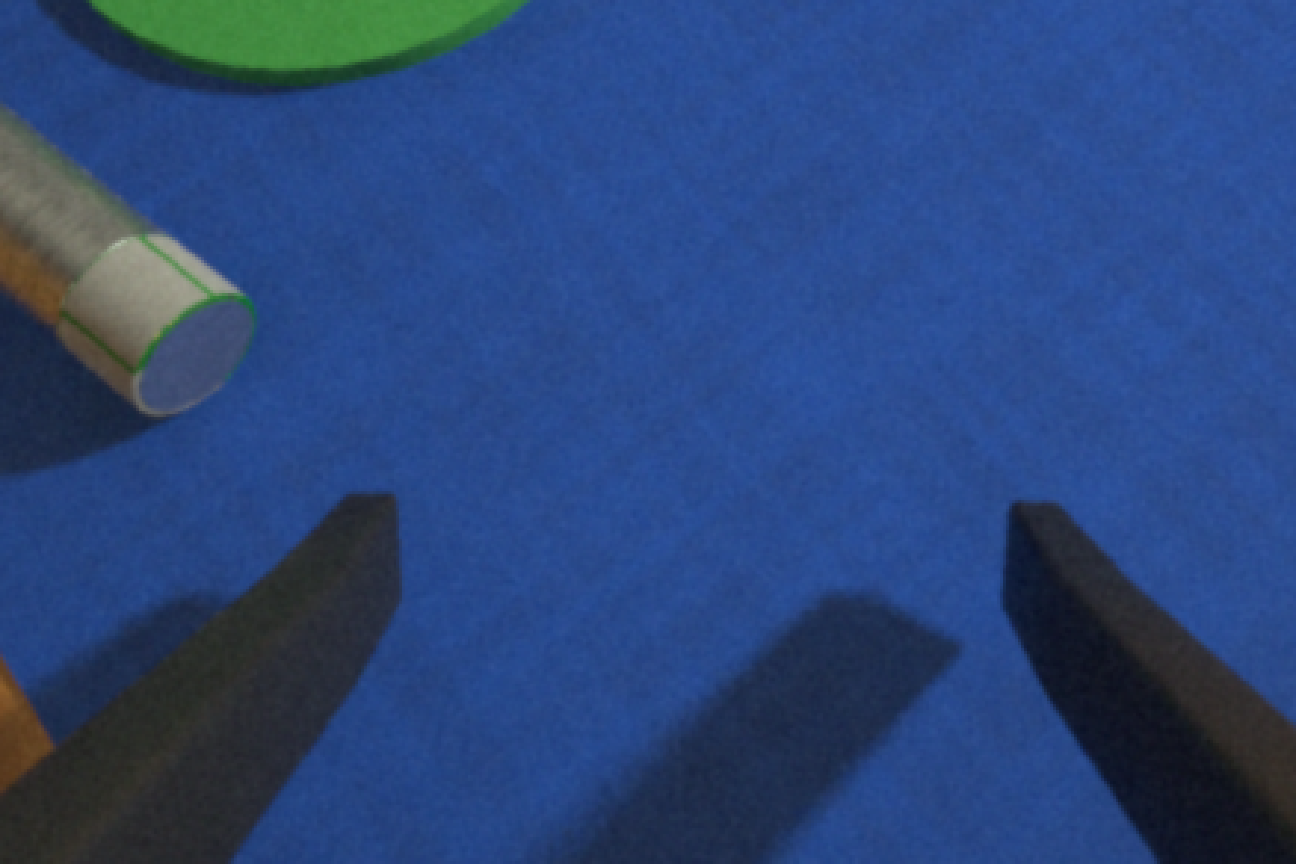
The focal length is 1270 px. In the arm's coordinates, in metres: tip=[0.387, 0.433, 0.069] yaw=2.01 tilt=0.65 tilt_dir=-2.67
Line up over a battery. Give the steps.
Battery: at (25, 217)
Going straight down, the gripper lands at: (705, 573)
Offset right in the image: about -0.082 m
Offset up in the image: about 0.039 m
Image right, in the arm's axes = (cos(yaw), sin(yaw)) = (cos(2.01), sin(2.01)) = (-0.425, 0.905)
Image up, in the arm's axes = (-sin(yaw), cos(yaw)) = (-0.905, -0.425)
Move = offset right * image right + offset up * image up = -0.082 * (-0.425, 0.905) + 0.039 * (-0.905, -0.425) = (0.000, -0.091) m
New position = tip + move = (0.387, 0.433) + (0.000, -0.091) = (0.387, 0.342) m
Length of the move = sqrt(0.000^2 + (-0.091)^2) = 0.091 m
Lined up to begin with (within 0.02 m)? 0.091 >= 0.02, so no
